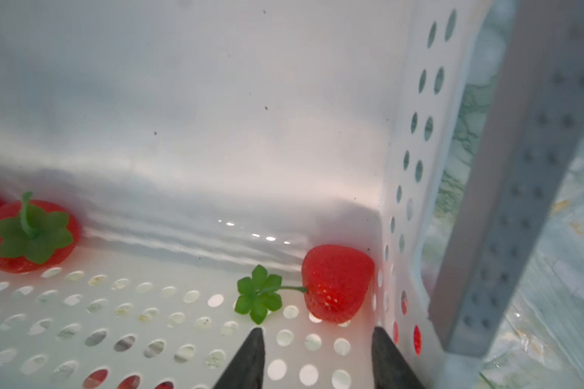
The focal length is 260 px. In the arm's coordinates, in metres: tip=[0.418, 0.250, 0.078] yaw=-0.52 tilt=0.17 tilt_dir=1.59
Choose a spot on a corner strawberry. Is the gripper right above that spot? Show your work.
Corner strawberry: at (339, 281)
Spot straight below the gripper: (315, 271)
Gap right in the image ≈ 0.014 m
Gap up in the image ≈ -0.004 m
Image right, in the arm's axes = (cos(yaw), sin(yaw)) = (cos(-0.52), sin(-0.52)) = (0.868, -0.497)
Image up, in the arm's axes = (-sin(yaw), cos(yaw)) = (0.497, 0.868)
Move = gap right × image right + gap up × image up = 0.014 × (0.868, -0.497) + (-0.004) × (0.497, 0.868) = (0.010, -0.010) m
New position = tip + move = (0.418, 0.250) + (0.010, -0.010) = (0.428, 0.240) m
Distance to move = √(0.010² + (-0.010)²) = 0.014 m
Lined up (within 0.02 m)? 0.014 < 0.02, so yes
